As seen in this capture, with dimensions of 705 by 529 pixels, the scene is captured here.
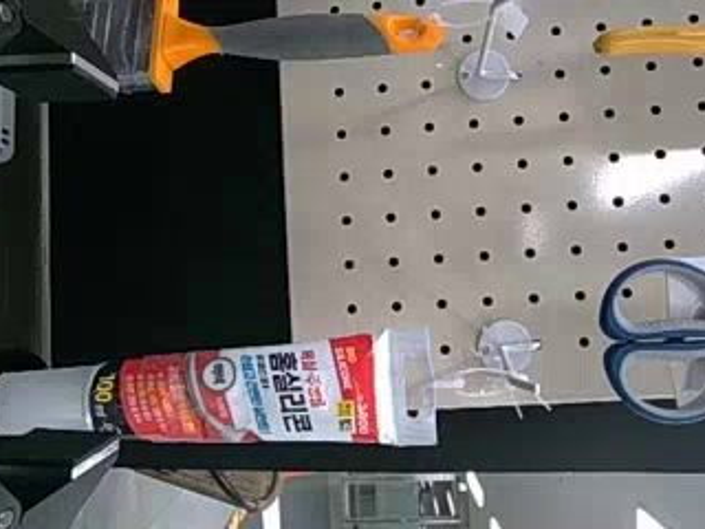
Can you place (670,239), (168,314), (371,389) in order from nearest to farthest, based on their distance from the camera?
(371,389)
(670,239)
(168,314)

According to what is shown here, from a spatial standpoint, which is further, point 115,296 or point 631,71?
point 115,296

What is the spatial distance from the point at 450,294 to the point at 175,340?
0.728 feet

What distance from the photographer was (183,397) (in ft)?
0.68

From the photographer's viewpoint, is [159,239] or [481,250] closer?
[481,250]

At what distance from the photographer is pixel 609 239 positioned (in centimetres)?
31.1

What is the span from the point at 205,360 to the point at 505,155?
8.99 inches

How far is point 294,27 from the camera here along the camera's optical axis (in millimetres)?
229

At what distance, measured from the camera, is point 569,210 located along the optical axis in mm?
314

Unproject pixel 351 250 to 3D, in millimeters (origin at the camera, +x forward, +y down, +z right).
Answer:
(320, -10, -1)

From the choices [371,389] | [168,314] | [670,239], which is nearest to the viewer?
[371,389]

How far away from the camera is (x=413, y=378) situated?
8.24 inches

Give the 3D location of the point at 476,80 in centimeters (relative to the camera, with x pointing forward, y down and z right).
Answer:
(31.9, -12.3, 8.3)

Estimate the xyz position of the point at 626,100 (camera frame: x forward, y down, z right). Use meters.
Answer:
(0.316, -0.108, 0.181)

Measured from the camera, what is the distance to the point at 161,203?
1.273 feet

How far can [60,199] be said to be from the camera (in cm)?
40.2

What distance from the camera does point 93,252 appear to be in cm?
39.7

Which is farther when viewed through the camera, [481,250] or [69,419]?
[481,250]

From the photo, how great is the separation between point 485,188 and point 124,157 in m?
0.29

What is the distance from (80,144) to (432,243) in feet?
1.01

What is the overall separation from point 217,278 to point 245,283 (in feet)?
0.08

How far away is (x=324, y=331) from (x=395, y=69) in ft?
0.60

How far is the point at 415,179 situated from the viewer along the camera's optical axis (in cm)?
32.0
